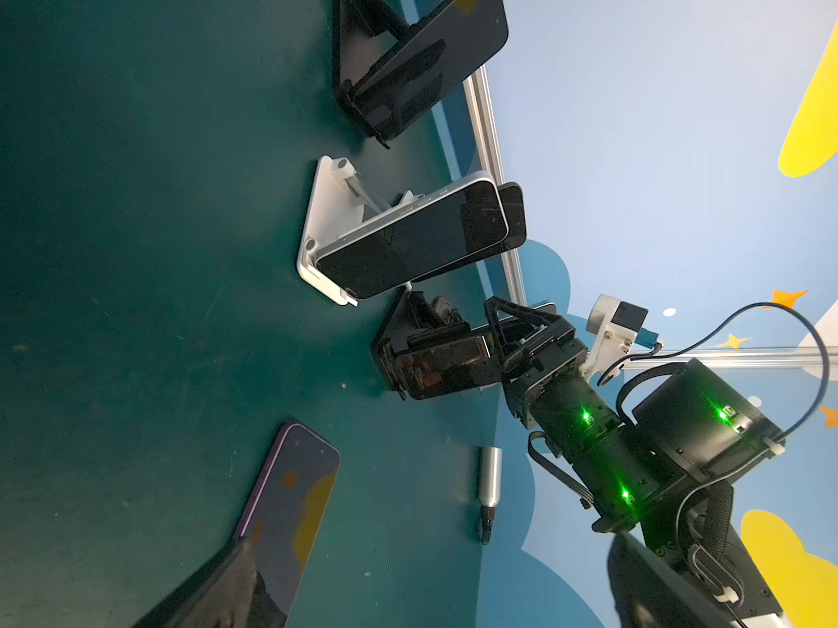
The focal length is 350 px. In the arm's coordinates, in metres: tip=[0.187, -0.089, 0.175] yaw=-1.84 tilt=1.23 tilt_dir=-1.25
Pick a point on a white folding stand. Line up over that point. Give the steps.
White folding stand: pixel (340, 194)
Where the gripper would land: (87, 486)
Gap right in the picture ≈ 0.152 m
Gap up in the picture ≈ 0.193 m
Picture right, in the arm's axes = (cos(yaw), sin(yaw)) = (cos(-1.84), sin(-1.84)) = (-0.266, -0.964)
Picture up, in the arm's axes = (-sin(yaw), cos(yaw)) = (0.964, -0.266)
Move = gap right × picture right + gap up × picture up = 0.152 × (-0.266, -0.964) + 0.193 × (0.964, -0.266) = (0.146, -0.198) m
New position = tip + move = (0.187, -0.089) + (0.146, -0.198) = (0.333, -0.287) m
Length of the move = √(0.146² + (-0.198)²) = 0.246 m
Already lined up (within 0.02 m)? 0.246 ≥ 0.02, so no
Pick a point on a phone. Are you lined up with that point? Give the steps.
Phone: pixel (427, 234)
Where the gripper would land: (87, 486)
Gap right in the picture ≈ 0.146 m
Gap up in the picture ≈ 0.144 m
Picture right, in the arm's axes = (cos(yaw), sin(yaw)) = (cos(-1.84), sin(-1.84)) = (-0.266, -0.964)
Picture up, in the arm's axes = (-sin(yaw), cos(yaw)) = (0.964, -0.266)
Move = gap right × picture right + gap up × picture up = 0.146 × (-0.266, -0.964) + 0.144 × (0.964, -0.266) = (0.100, -0.179) m
New position = tip + move = (0.187, -0.089) + (0.100, -0.179) = (0.287, -0.268) m
Length of the move = √(0.100² + (-0.179)²) = 0.205 m
Lined up (within 0.02 m)? 0.205 ≥ 0.02, so no
